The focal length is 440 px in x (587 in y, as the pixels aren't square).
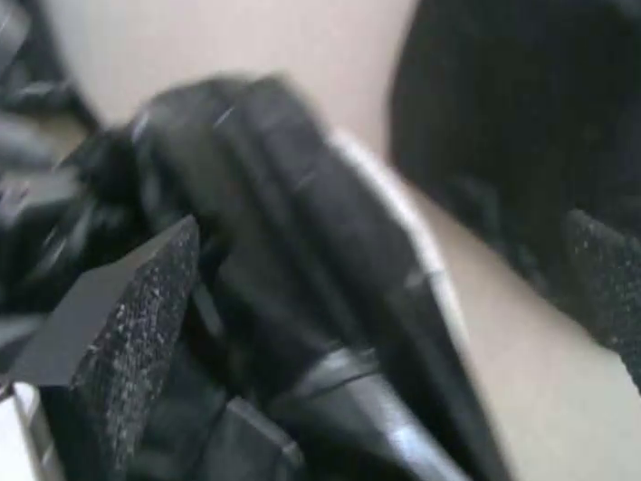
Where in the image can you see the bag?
[290, 191]

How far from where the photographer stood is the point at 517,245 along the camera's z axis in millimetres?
413

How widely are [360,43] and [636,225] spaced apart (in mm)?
297

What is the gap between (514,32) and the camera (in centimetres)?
35.1

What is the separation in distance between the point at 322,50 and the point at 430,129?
6.38 inches

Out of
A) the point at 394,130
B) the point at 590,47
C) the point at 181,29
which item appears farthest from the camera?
the point at 181,29

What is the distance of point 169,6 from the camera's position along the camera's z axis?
2.128ft

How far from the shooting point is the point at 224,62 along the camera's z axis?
621mm

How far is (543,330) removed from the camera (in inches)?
17.28

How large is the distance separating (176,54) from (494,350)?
0.549m

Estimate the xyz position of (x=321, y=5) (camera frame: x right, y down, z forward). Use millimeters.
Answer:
(2, -202, 495)

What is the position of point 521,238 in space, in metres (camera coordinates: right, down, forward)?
(0.193, -0.001, 0.408)

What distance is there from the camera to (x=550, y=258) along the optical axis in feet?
1.303

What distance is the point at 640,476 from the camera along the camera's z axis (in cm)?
41.7

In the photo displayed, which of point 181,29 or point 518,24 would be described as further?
point 181,29

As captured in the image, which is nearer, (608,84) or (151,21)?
(608,84)

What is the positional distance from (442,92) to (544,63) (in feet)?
0.303

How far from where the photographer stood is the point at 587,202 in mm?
360
